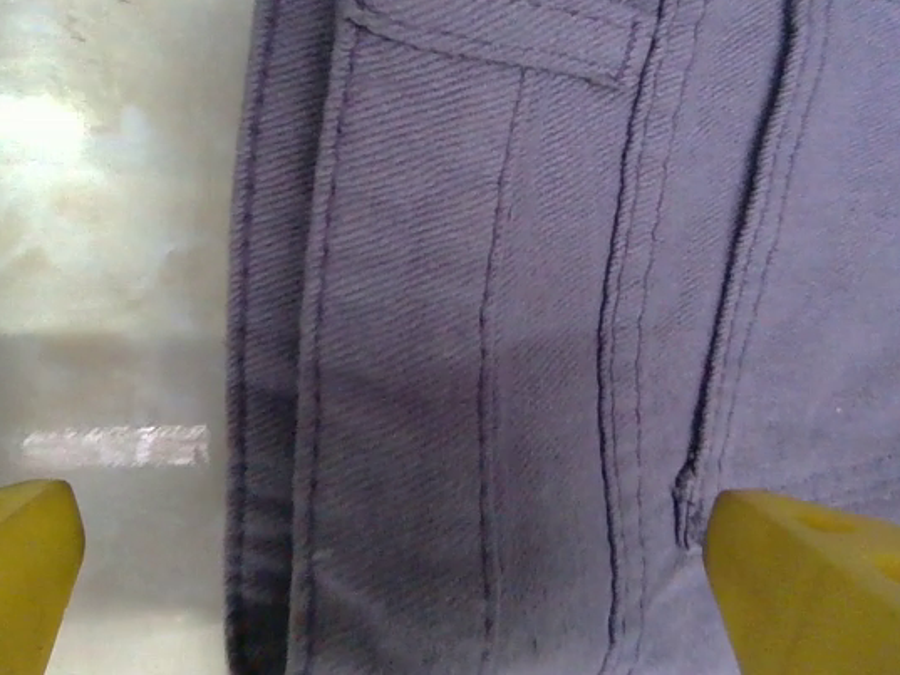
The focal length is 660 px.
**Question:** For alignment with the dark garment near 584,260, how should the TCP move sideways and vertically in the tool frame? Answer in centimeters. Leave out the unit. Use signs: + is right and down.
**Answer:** 3.7, -1.9

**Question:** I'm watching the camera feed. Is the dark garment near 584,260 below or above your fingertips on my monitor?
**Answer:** above

